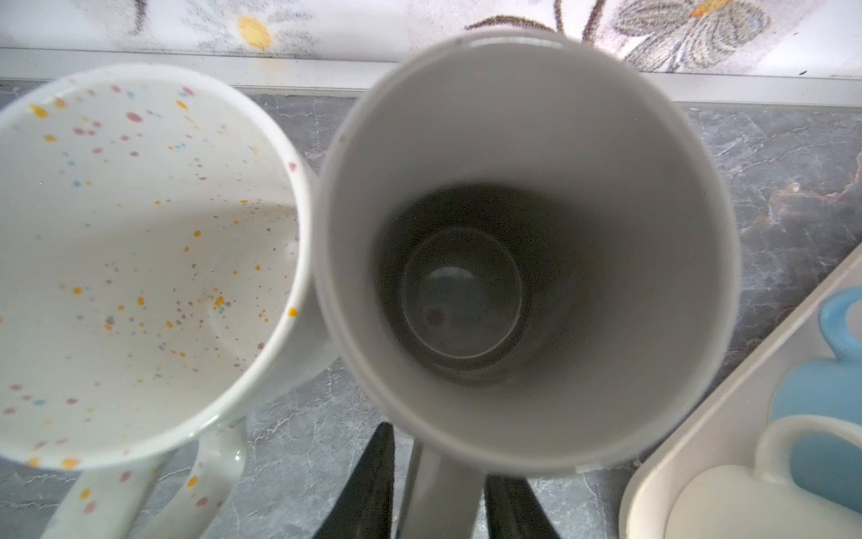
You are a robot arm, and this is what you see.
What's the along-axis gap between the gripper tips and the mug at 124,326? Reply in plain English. Roughly 0.9 in.
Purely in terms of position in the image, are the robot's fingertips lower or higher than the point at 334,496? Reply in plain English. In the image, the robot's fingertips appear higher than the point at 334,496.
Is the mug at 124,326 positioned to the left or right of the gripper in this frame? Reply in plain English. I'd say left.
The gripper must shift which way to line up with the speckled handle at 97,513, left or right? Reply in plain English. It's left for the speckled handle at 97,513.
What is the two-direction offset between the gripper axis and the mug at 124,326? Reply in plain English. Go 4.3 in to the left and 0.9 in up.
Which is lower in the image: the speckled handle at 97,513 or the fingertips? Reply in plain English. In the image, the speckled handle at 97,513 appears lower than the fingertips.
